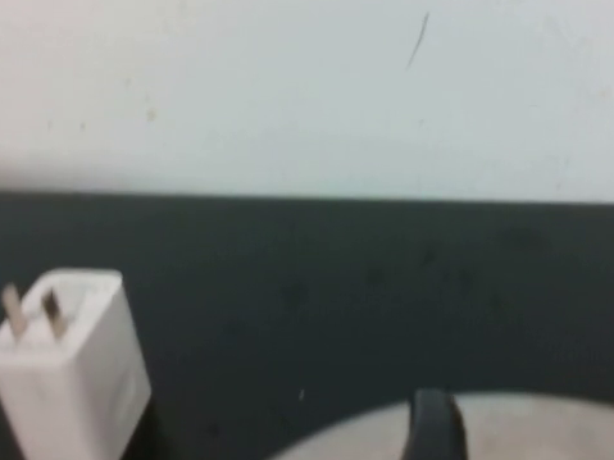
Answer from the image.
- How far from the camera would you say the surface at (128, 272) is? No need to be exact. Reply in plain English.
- The surface at (128, 272) is at a depth of 35 centimeters.
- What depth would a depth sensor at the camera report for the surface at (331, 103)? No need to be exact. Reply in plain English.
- The camera sees the surface at (331, 103) at a depth of 37 centimeters.
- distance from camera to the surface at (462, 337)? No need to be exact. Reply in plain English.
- Seen from the camera, the surface at (462, 337) lies at a depth of 30 centimeters.
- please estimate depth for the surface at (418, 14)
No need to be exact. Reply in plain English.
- The range from the camera to the surface at (418, 14) is 34 centimeters.
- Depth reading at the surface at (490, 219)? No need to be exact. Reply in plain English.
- From the lens, the surface at (490, 219) is about 37 centimeters away.
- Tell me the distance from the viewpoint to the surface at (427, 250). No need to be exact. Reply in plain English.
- The surface at (427, 250) sits 35 centimeters from the camera.
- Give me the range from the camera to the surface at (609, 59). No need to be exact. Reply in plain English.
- Along the camera's viewing axis, the surface at (609, 59) is 34 centimeters out.
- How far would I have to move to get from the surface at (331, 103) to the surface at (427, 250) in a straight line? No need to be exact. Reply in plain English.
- A straight line from the surface at (331, 103) to the surface at (427, 250) would be 8 centimeters long.
